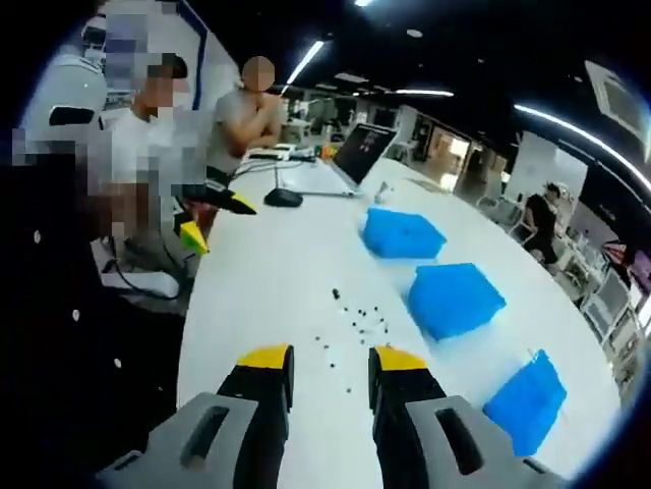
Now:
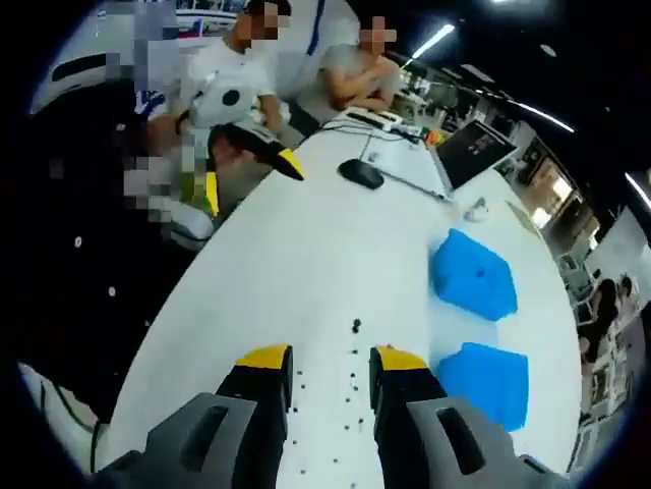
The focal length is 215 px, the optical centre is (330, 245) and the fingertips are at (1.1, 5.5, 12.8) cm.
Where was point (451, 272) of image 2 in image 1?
[381, 238]
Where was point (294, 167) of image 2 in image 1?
[246, 205]
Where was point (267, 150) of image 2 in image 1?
[220, 197]
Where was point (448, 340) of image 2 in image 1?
[404, 278]
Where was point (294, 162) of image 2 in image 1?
[245, 201]
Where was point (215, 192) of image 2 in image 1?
[200, 234]
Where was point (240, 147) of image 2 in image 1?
[198, 200]
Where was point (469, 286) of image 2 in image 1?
[401, 242]
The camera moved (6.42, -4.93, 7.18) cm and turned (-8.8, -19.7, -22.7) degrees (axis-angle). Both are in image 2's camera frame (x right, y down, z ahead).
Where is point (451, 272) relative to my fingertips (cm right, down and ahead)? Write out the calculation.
Match in image 1: (381, 238)
Lens distortion: too large to triangulate
Depth by eye: about 28.2 cm
Right of the camera: about 17.9 cm
Down from the camera: about 3.9 cm
Offset = (right, down, depth) - fingertips = (17.9, 3.9, 28.2) - (1.1, 5.5, 12.8) = (16.8, -1.6, 15.4) cm
Between the fingers? no
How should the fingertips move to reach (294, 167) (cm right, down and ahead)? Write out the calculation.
Match in image 1: (246, 205)
Lens distortion: too large to triangulate
Depth by eye: about 25.2 cm
Right of the camera: about -4.5 cm
Down from the camera: about -9.7 cm
Offset = (right, down, depth) - fingertips = (-4.5, -9.7, 25.2) - (1.1, 5.5, 12.8) = (-5.6, -15.2, 12.4) cm
Between the fingers? no
